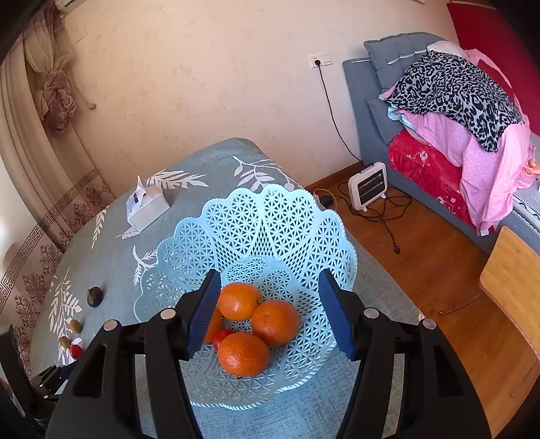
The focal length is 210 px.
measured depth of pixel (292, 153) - 131.0cm.
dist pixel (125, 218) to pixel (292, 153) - 109.6cm.
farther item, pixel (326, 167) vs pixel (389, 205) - Pixel (326, 167).
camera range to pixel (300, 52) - 94.9cm.
